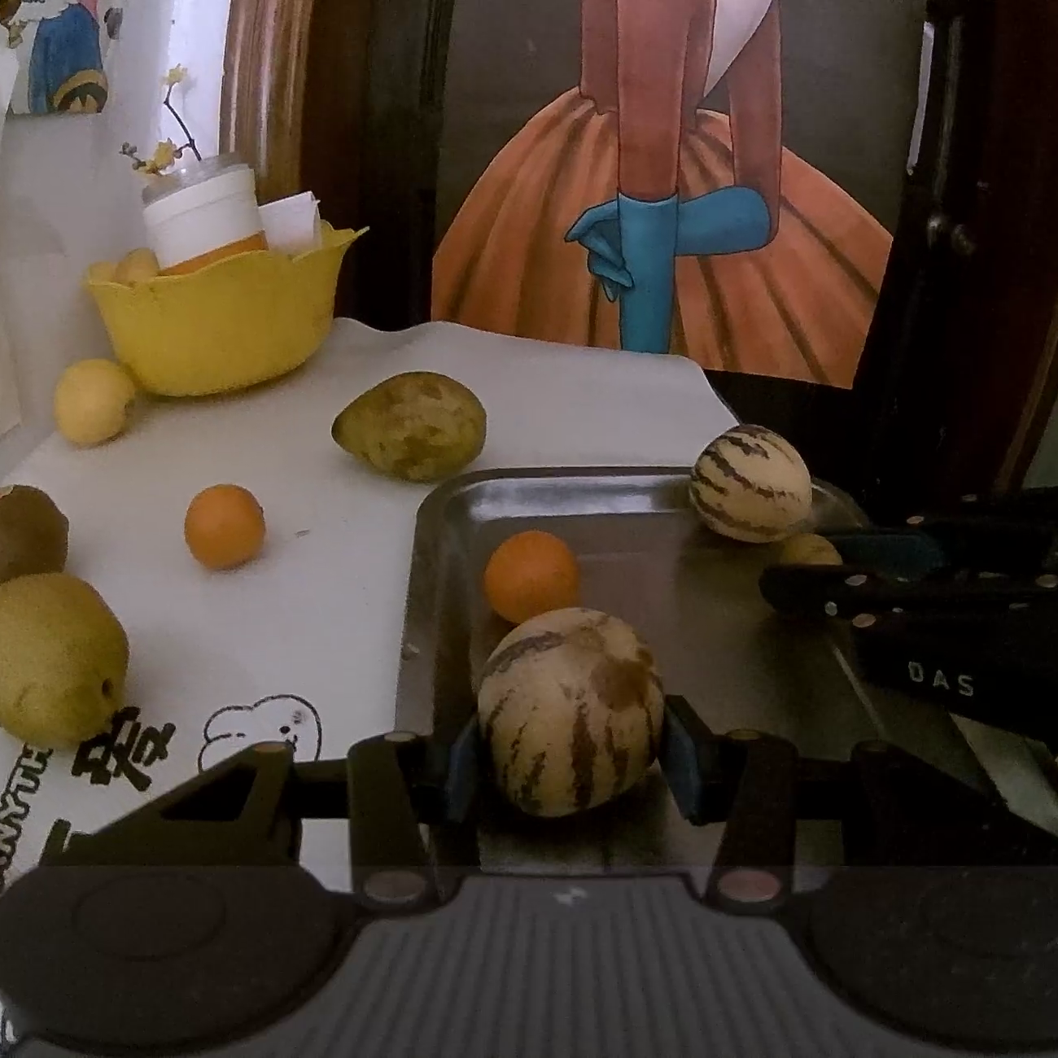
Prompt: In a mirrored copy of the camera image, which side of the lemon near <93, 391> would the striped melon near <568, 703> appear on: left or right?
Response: left

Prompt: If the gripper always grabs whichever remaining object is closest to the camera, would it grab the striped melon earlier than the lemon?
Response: yes

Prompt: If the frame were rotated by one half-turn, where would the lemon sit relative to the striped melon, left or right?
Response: right

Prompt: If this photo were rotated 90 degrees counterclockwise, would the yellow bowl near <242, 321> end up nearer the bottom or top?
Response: bottom

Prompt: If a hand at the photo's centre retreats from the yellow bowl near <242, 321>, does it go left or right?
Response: right

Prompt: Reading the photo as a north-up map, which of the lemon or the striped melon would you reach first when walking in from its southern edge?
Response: the striped melon

